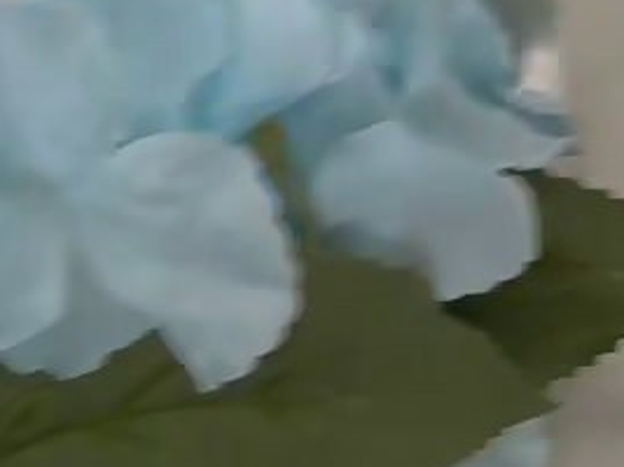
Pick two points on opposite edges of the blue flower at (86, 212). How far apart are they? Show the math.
True size ≈ 5.7 cm
Edge pixels: (80, 6), (92, 366)
Size in pixels = √((92 - 80)² + (366 - 6)²) = 360 px
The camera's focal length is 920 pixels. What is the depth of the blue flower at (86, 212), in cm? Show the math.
Distance from the camera = focal length · true size / size in pixels = 920 · 5.7 / 360 = 14.6 cm
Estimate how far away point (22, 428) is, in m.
0.16
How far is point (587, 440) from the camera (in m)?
0.27
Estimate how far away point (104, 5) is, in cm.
14.9
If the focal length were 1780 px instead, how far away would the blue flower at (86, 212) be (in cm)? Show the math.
Distance from the camera = focal length · true size / size in pixels = 1780 · 5.7 / 360 = 28.2 cm
